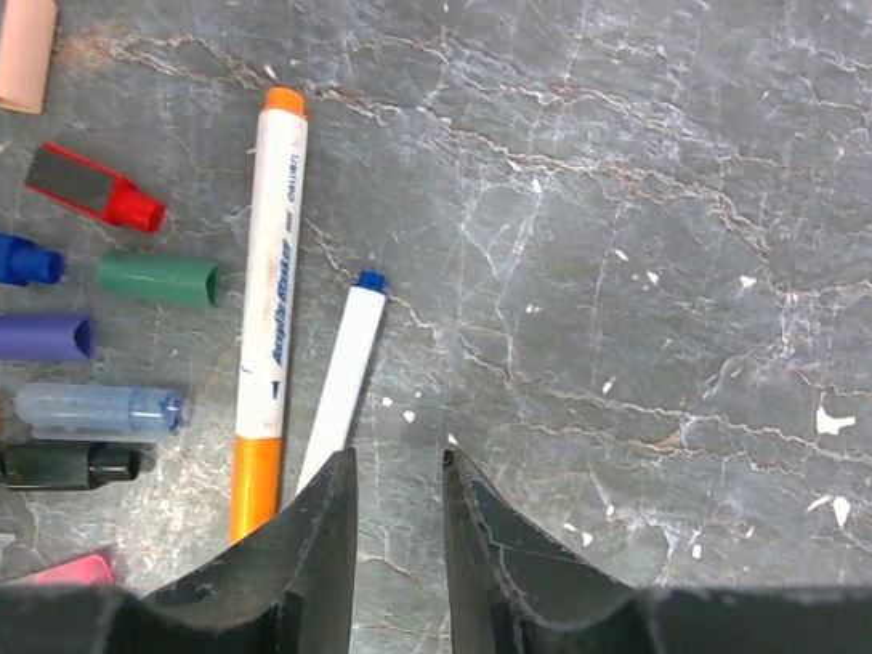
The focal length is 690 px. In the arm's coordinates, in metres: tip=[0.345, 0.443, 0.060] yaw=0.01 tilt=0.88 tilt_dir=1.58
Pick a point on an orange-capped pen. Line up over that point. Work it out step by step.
Orange-capped pen: at (281, 143)
Spot straight below the gripper: (401, 445)
Gap right in the picture: about -0.031 m
Gap up in the picture: about 0.080 m
Picture right, in the arm's axes = (cos(yaw), sin(yaw)) = (cos(0.01), sin(0.01)) = (1.000, 0.010)
Picture up, in the arm's axes = (-sin(yaw), cos(yaw)) = (-0.010, 1.000)
Move = gap right * picture right + gap up * picture up = -0.031 * (1.000, 0.010) + 0.080 * (-0.010, 1.000) = (-0.032, 0.080) m
Goal = tip + move = (0.345, 0.443) + (-0.032, 0.080) = (0.313, 0.523) m
Distance to move = sqrt((-0.032)^2 + 0.080^2) = 0.086 m
Lined up before the move (within 0.02 m)? 0.086 >= 0.02, so no
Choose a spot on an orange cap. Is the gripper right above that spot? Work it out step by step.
Orange cap: at (284, 100)
Spot straight below the gripper: (401, 445)
Gap right in the picture: about -0.030 m
Gap up in the picture: about 0.092 m
Picture right, in the arm's axes = (cos(yaw), sin(yaw)) = (cos(0.01), sin(0.01)) = (1.000, 0.010)
Picture up, in the arm's axes = (-sin(yaw), cos(yaw)) = (-0.010, 1.000)
Move = gap right * picture right + gap up * picture up = -0.030 * (1.000, 0.010) + 0.092 * (-0.010, 1.000) = (-0.031, 0.092) m
Goal = tip + move = (0.345, 0.443) + (-0.031, 0.092) = (0.314, 0.535) m
Distance to move = sqrt((-0.031)^2 + 0.092^2) = 0.097 m
Lined up (within 0.02 m)? 0.097 >= 0.02, so no
